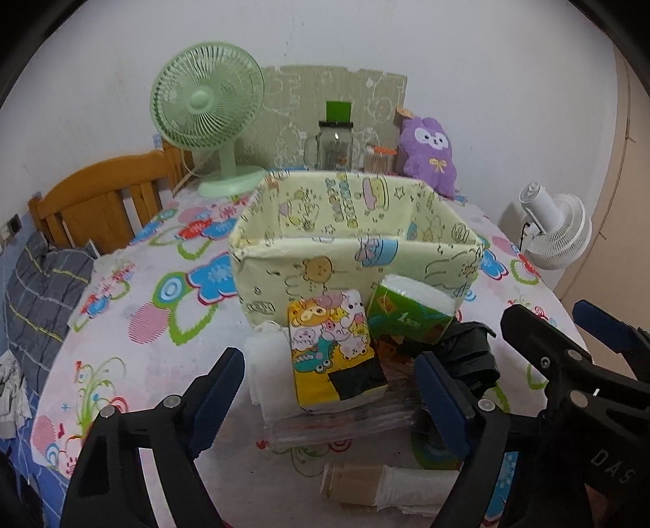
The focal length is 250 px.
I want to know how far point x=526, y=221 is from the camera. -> Point x=526, y=221 has a depth from the camera of 22.6 inches.
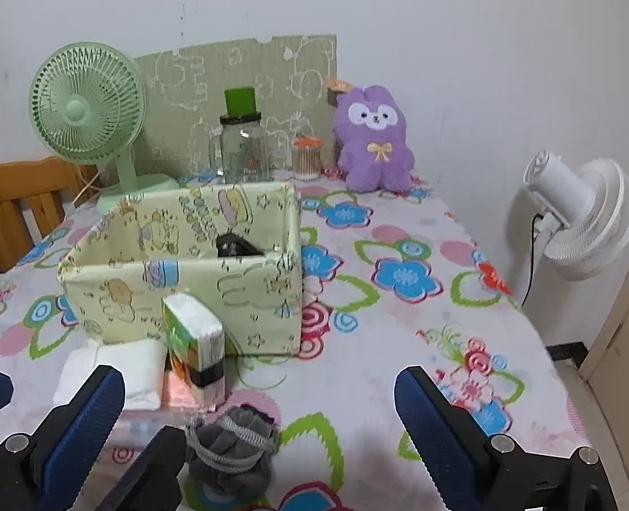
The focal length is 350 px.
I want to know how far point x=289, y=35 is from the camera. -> Point x=289, y=35 has a depth from the camera of 23.2 inches.
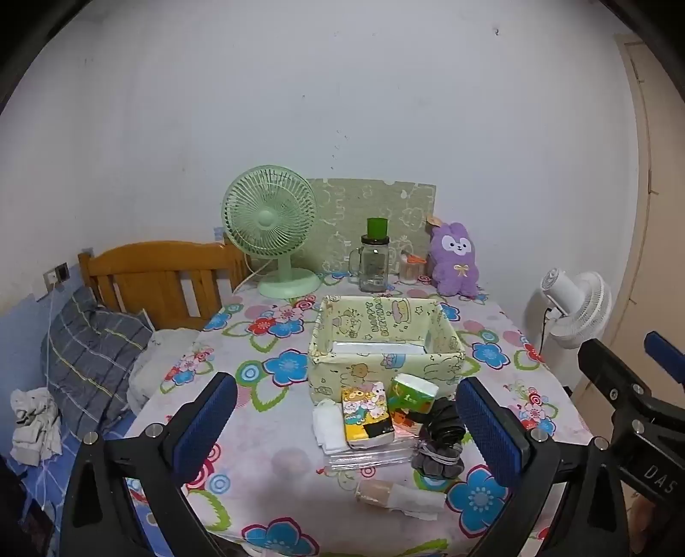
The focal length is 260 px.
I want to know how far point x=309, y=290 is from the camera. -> Point x=309, y=290 has a depth from the camera of 27.1 inches.
